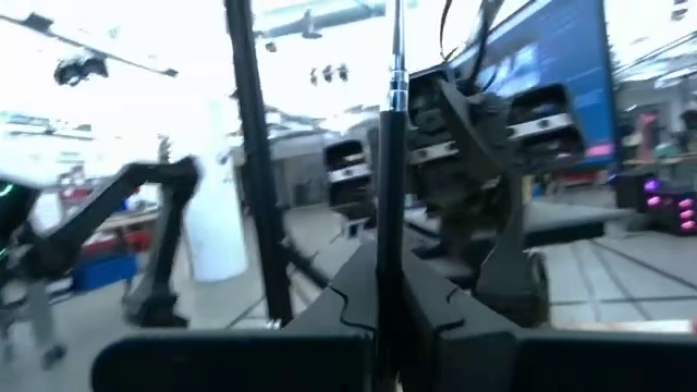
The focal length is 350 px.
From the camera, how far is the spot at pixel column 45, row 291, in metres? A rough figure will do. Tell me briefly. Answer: The depth is 2.7 m.
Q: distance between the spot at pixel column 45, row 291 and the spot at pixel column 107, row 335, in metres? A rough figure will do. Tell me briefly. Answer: roughly 0.6 m
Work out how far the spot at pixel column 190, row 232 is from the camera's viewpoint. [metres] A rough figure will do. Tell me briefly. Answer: It's roughly 4.1 m from the lens.
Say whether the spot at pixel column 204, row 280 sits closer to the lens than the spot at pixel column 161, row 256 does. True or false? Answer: false
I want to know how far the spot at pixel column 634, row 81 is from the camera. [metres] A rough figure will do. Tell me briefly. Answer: Its depth is about 4.4 m.
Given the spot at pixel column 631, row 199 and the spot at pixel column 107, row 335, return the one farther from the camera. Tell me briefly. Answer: That's the spot at pixel column 631, row 199.
